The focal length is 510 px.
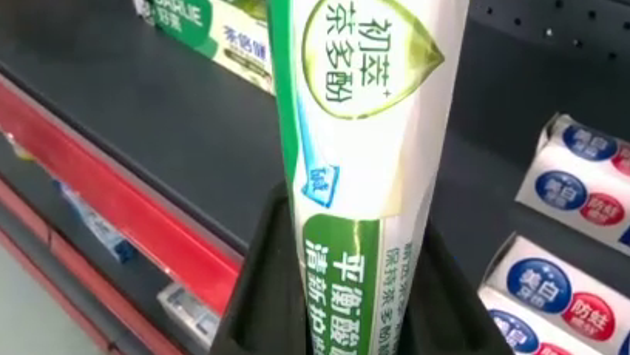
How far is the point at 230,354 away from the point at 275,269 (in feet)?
0.070

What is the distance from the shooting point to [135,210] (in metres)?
0.338

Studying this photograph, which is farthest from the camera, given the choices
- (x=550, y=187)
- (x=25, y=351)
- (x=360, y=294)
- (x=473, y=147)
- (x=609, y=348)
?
(x=25, y=351)

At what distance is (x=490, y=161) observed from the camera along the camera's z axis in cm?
33.5

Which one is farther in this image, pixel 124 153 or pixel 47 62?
pixel 47 62

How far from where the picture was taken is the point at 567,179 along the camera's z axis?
272mm

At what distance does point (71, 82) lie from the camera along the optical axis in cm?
41.5

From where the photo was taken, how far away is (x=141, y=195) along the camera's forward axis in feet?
1.085

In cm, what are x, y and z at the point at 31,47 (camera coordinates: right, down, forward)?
(-25.1, -11.5, 45.0)

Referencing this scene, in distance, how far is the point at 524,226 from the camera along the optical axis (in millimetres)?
297

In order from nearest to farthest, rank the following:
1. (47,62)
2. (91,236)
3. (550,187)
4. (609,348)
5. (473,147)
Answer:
(609,348)
(550,187)
(473,147)
(47,62)
(91,236)

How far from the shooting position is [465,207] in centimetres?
31.0

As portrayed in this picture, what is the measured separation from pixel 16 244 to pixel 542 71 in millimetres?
1478

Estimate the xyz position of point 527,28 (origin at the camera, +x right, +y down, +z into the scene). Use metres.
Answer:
(0.171, -0.119, 0.417)

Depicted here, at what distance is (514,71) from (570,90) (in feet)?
0.139

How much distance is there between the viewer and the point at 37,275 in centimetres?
139.5

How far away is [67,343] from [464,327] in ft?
4.922

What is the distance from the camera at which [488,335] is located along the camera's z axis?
79mm

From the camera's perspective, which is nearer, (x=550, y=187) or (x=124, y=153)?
(x=550, y=187)

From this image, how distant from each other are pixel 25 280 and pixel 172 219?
4.640 ft

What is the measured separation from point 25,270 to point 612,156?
1614 mm

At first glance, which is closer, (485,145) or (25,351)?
(485,145)

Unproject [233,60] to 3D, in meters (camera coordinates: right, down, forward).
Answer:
(-0.063, -0.090, 0.399)
